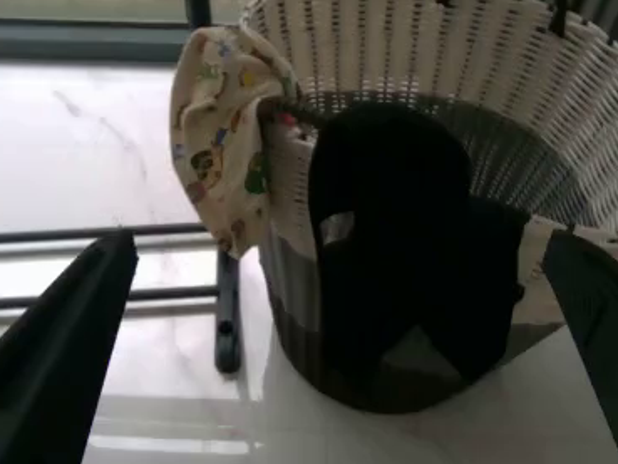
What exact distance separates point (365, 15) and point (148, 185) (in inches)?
21.90

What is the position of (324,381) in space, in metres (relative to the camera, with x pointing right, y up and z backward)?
(0.022, -0.211, -0.766)

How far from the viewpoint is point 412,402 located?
74.9 cm

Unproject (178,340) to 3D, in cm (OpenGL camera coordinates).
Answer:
(-20.4, -17.0, -84.1)

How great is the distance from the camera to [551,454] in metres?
0.764

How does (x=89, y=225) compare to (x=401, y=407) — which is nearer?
(x=401, y=407)

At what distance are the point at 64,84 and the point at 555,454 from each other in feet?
4.039

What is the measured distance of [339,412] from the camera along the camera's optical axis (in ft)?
2.579

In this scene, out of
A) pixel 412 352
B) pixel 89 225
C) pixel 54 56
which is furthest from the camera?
pixel 54 56

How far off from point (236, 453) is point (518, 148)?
559mm

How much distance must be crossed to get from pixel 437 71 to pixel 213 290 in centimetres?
47.0

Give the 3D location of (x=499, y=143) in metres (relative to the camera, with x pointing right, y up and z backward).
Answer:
(0.257, 0.120, -0.747)

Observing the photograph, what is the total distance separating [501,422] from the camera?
79.2cm

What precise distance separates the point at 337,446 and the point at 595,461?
368mm

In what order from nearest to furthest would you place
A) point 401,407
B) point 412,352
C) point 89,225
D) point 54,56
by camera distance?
point 412,352 → point 401,407 → point 89,225 → point 54,56

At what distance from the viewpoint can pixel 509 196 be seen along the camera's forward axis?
0.769 meters

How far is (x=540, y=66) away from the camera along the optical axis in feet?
2.177

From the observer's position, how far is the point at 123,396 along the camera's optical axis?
0.775 meters

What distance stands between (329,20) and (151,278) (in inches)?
19.58

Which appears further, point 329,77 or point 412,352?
point 329,77

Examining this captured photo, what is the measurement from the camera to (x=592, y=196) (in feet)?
2.069

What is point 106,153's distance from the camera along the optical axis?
111.6cm
